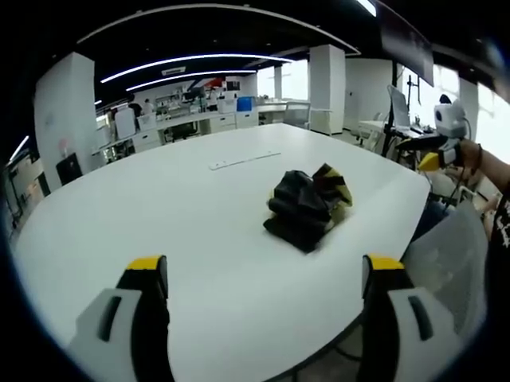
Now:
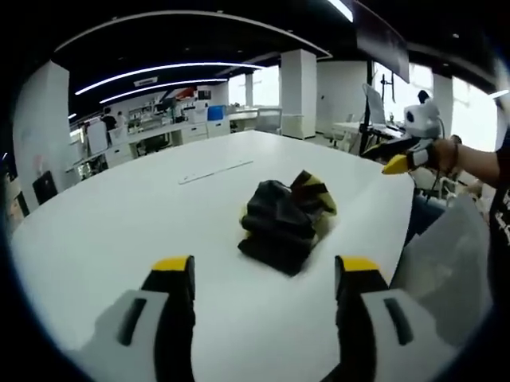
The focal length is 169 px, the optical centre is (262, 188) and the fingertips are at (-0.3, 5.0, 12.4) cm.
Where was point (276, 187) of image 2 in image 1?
[301, 176]
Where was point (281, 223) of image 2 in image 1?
[302, 207]
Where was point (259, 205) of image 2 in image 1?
[285, 191]
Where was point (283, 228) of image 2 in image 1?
[304, 212]
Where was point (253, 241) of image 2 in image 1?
[276, 221]
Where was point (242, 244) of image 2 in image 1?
[267, 223]
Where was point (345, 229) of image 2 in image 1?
[359, 220]
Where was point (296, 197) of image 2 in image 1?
[317, 186]
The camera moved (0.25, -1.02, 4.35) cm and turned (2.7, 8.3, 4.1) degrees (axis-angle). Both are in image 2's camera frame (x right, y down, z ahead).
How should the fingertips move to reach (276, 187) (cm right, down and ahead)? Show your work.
Same point in image 1: (301, 176)
Lens distortion: small
Without the rotation = (301, 176) rotated by (-2.7, -8.3, -4.1) degrees = (275, 182)
Disparity in y = 182 - 187 = -5 px, too small to triangulate
Depth by eye ≈ 31.7 cm
Right of the camera = (x - centre x) × depth / focal length = (276 - 262) × 31.7 / 169 = 2.6 cm
Down from the camera = (y - centre y) × depth / focal length = (187 - 188) × 31.7 / 169 = -0.2 cm
Offset = (right, down, depth) - fingertips = (2.6, -0.2, 31.7) - (-0.3, 5.0, 12.4) = (2.9, -5.2, 19.3) cm
Would the fingertips close on that exact spot? no
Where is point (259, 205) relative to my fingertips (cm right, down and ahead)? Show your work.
Same point in image 1: (285, 191)
Lens distortion: small
Without the rotation = (285, 191) rotated by (-2.7, -8.3, -4.1) degrees = (261, 198)
Disparity in y = 198 - 205 = -7 px, too small to triangulate
Depth by eye ≈ 29.2 cm
Right of the camera = (x - centre x) × depth / focal length = (259 - 262) × 29.2 / 169 = -0.5 cm
Down from the camera = (y - centre y) × depth / focal length = (205 - 188) × 29.2 / 169 = 2.9 cm
Offset = (right, down, depth) - fingertips = (-0.5, 2.9, 29.2) - (-0.3, 5.0, 12.4) = (-0.2, -2.1, 16.8) cm
Would the fingertips close on that exact spot? no
